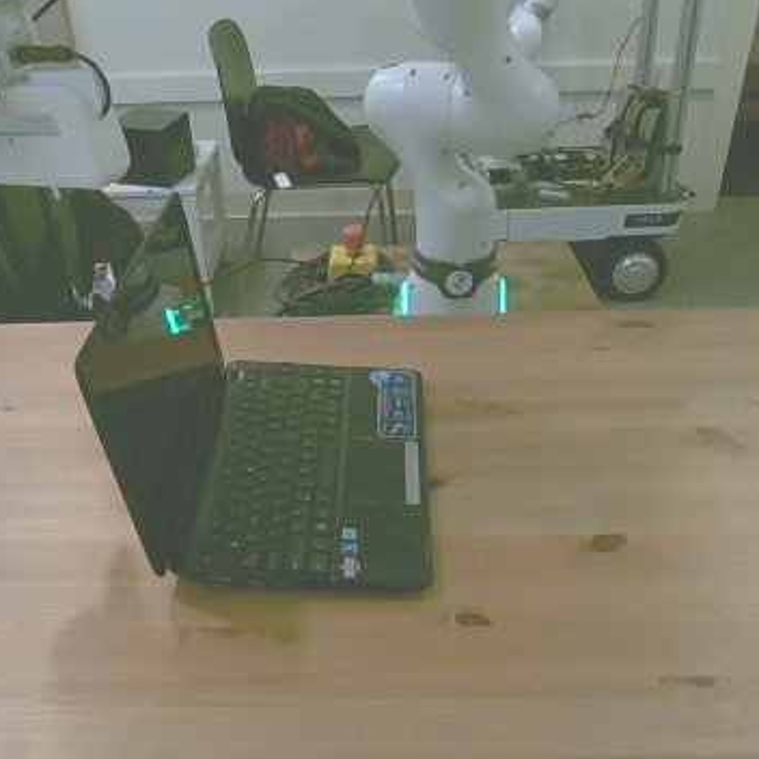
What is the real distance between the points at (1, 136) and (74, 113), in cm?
7.6
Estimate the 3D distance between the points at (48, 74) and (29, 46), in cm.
3.0
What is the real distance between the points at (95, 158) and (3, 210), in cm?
14.7
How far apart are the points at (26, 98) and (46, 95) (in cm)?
1.8
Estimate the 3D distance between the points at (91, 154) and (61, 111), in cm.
3.4
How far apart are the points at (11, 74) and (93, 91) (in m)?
0.061
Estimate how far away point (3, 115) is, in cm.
60.4
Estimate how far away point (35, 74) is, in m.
0.586
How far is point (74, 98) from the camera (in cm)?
56.9
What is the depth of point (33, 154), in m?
0.609
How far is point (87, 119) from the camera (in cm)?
57.7
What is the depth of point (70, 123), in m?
0.580
